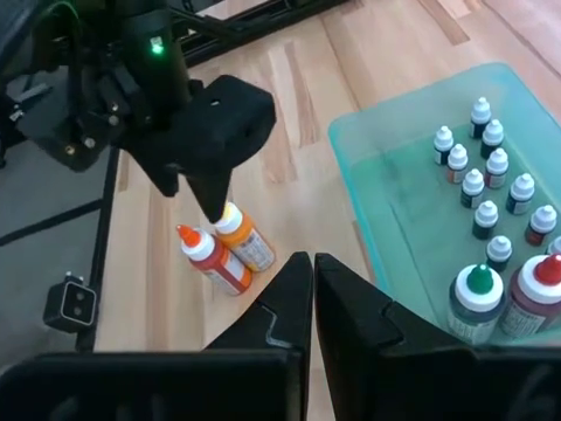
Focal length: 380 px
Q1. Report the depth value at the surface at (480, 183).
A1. Looks like 34.4 centimetres.

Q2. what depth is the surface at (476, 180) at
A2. Its depth is about 34.4 centimetres.

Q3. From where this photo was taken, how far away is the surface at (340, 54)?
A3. Depth: 56.3 centimetres.

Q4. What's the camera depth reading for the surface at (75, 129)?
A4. Its depth is about 21.5 centimetres.

